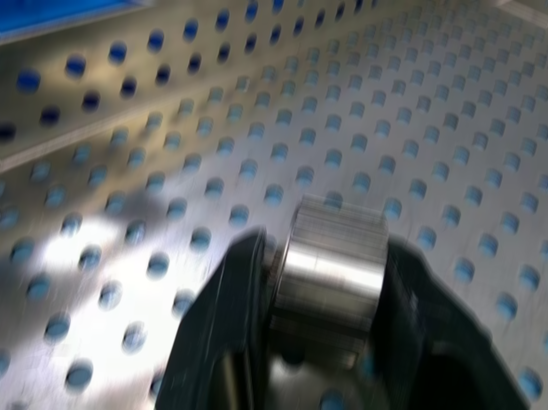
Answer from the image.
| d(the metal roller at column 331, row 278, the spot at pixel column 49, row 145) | 12 cm |
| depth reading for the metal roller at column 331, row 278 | 8 cm |
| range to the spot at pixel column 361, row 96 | 16 cm |
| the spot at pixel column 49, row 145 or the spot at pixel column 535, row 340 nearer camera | the spot at pixel column 535, row 340 |
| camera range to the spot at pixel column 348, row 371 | 9 cm |
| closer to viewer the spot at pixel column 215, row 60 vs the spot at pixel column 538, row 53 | the spot at pixel column 215, row 60 |
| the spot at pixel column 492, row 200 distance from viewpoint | 13 cm |
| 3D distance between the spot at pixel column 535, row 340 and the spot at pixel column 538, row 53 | 18 cm |
